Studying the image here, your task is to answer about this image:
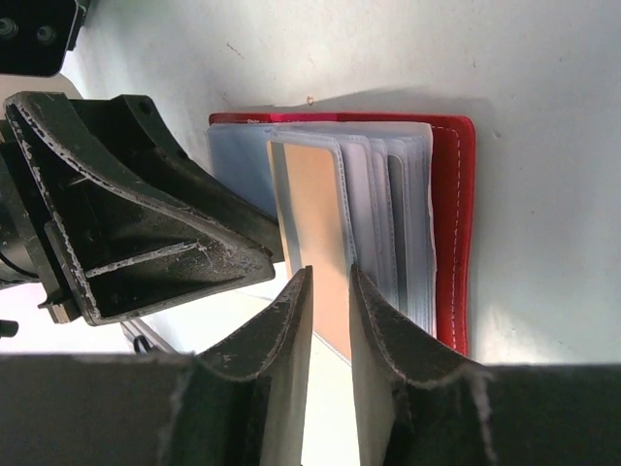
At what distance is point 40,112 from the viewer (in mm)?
169

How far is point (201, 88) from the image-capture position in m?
0.237

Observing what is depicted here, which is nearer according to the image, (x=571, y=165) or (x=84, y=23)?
(x=571, y=165)

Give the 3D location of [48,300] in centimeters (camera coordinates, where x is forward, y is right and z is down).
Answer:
(18.8, -11.4, 2.9)

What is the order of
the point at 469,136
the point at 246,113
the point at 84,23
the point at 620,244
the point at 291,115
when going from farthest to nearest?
1. the point at 84,23
2. the point at 246,113
3. the point at 291,115
4. the point at 469,136
5. the point at 620,244

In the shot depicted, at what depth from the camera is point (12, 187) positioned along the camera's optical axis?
18.2cm

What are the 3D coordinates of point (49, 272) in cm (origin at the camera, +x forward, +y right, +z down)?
(18.7, -11.3, 1.7)

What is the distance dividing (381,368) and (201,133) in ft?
0.722

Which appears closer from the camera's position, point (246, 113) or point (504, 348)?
point (504, 348)

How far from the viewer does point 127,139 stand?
21.3 cm

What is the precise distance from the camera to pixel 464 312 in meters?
0.137

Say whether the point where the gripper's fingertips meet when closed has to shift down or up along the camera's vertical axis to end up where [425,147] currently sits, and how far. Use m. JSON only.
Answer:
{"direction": "up", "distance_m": 0.042}

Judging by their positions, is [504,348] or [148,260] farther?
[148,260]

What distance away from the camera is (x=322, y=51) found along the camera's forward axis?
0.153 m

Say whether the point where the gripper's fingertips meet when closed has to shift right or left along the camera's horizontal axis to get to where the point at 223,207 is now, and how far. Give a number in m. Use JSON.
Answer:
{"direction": "left", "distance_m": 0.048}

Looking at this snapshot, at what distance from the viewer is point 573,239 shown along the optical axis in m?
0.103

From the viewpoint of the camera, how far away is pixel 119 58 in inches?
12.82

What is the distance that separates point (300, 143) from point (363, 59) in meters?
0.036

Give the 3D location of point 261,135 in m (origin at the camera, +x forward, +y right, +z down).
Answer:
(0.186, -0.021, -0.043)

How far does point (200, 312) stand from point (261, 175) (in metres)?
0.208

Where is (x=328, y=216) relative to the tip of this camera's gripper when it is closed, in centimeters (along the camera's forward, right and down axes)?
(0.2, 0.0, -2.3)

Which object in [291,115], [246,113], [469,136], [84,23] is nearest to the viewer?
[469,136]

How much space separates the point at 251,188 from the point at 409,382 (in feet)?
0.599

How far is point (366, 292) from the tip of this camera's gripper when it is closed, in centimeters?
3.5

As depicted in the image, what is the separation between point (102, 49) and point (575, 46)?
0.364 metres

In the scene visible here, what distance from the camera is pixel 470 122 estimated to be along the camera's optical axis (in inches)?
4.52

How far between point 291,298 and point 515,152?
0.233ft
